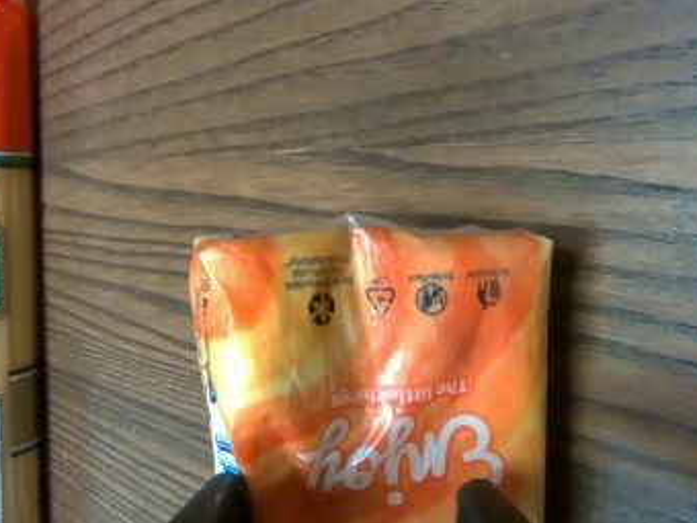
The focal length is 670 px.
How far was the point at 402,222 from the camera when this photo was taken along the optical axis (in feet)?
0.432

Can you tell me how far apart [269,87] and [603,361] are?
3.73 inches

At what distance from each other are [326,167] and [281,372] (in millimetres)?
63

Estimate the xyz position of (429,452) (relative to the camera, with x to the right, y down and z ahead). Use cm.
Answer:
(1.1, 2.7, 9.3)

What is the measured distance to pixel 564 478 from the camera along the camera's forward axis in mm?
113

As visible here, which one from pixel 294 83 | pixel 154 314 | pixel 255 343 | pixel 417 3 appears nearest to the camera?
pixel 255 343

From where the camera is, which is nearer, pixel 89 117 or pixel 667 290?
pixel 667 290

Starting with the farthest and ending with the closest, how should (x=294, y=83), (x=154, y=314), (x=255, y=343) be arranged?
(x=154, y=314) > (x=294, y=83) > (x=255, y=343)

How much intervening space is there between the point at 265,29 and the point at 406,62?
0.139 feet

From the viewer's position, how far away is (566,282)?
4.33 inches

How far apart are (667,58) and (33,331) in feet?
0.734

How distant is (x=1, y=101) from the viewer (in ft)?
0.730

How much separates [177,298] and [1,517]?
0.127 metres

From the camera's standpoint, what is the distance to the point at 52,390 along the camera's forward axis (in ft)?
0.801

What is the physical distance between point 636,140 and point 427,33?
4.5 centimetres

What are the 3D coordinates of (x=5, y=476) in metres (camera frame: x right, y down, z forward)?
(-0.124, 0.078, 0.240)

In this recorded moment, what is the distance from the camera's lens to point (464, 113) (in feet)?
0.395

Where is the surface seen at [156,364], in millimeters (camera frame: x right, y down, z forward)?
(-56, 30, 195)

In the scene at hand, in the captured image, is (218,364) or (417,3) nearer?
(218,364)

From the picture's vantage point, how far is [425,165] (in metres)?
0.127

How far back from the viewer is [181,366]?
0.613 feet

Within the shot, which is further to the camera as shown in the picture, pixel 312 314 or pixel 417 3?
pixel 417 3

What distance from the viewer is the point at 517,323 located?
96 millimetres
